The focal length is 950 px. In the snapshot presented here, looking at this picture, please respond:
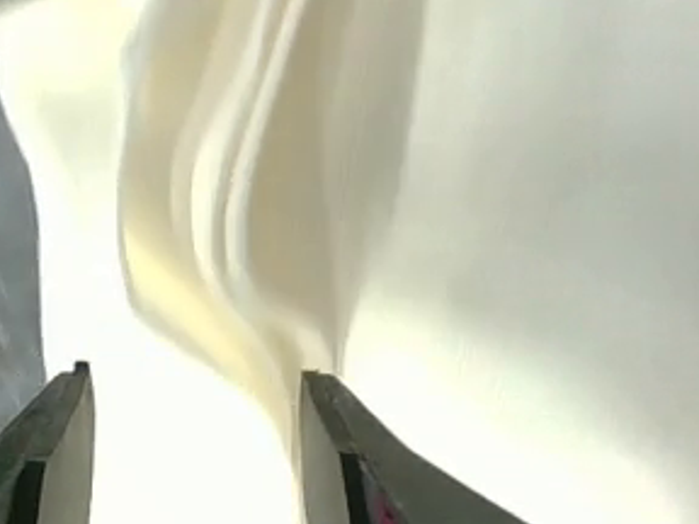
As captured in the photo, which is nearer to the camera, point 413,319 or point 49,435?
point 49,435

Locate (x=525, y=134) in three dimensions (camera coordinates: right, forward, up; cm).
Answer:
(2.8, 15.8, 2.0)

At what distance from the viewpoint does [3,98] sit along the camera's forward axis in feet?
0.713

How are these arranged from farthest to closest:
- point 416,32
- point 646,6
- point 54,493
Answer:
1. point 416,32
2. point 646,6
3. point 54,493

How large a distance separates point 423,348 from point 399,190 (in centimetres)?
3.0

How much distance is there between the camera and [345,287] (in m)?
0.186

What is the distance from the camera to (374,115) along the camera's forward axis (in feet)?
0.564

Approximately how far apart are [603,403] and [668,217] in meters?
0.034

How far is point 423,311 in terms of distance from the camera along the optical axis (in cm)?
17.9

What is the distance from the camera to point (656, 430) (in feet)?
0.527

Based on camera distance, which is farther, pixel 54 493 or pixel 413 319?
pixel 413 319

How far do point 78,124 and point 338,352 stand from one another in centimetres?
7.4

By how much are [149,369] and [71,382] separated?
82mm

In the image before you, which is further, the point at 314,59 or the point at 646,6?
the point at 314,59

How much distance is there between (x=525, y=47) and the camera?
0.154m

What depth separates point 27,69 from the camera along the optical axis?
20.5 centimetres

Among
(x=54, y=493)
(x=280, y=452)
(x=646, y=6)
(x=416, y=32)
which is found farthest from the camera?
(x=280, y=452)

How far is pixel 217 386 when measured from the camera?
20.3cm

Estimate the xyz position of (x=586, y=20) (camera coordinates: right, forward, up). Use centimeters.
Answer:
(3.5, 14.8, 3.6)

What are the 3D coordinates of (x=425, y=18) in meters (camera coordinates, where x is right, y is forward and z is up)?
(0.012, 0.161, 0.041)

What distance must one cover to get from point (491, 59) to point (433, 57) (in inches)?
0.41

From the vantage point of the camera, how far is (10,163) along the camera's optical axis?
234 mm

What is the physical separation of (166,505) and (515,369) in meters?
0.099
